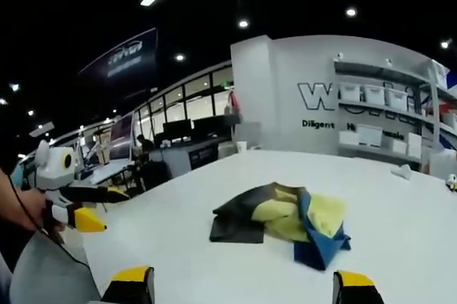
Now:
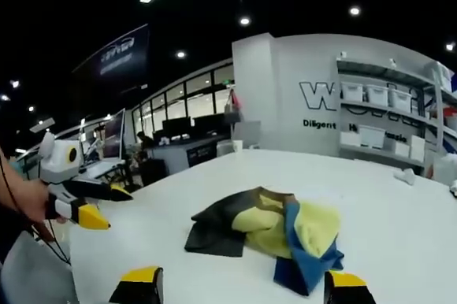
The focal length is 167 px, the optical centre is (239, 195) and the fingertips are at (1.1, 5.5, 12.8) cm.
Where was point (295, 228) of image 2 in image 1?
[308, 215]
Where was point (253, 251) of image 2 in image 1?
[272, 238]
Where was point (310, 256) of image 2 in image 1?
[324, 236]
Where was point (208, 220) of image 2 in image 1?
[229, 213]
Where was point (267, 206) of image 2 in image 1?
[283, 198]
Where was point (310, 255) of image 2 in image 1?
[324, 235]
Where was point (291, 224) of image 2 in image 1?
[305, 212]
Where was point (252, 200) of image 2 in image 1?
[269, 193]
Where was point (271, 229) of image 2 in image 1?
[288, 216]
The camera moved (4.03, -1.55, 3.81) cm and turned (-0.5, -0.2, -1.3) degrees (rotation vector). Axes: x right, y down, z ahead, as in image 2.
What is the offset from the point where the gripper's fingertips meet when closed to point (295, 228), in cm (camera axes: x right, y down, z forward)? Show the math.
In image 1: (308, 215)
Lens distortion: too large to triangulate
Depth ≈ 26.5 cm
Right of the camera ≈ 9.3 cm
Down from the camera ≈ 5.5 cm
From the fingertips = (right, down, depth) - fingertips = (9.3, 5.5, 26.5) - (1.1, 5.5, 12.8) = (8.2, 0.0, 13.7) cm
Is that point where the fingertips would close? no
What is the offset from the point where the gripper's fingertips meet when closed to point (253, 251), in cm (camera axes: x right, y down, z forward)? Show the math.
In image 1: (272, 238)
Lens distortion: small
Without the rotation = (272, 238) rotated by (0.5, 0.2, 1.3) degrees = (272, 237)
Shift in x = 272 - 253 = 19 px
Pixels from centre = 272 - 239 = 33 px
Depth = (focal length · move right - pixels from centre · move ahead) / shift = (167 · 4.03 - 33 · 3.81) / 19 = (673.01 - 125.73) / 19 = 547.28 / 19 = 28.8 cm
Right of the camera ≈ 2.4 cm
Down from the camera ≈ 10.1 cm
From the fingertips = (right, down, depth) - fingertips = (2.4, 10.1, 28.8) - (1.1, 5.5, 12.8) = (1.3, 4.6, 16.0) cm
Is that point where the fingertips would close? no
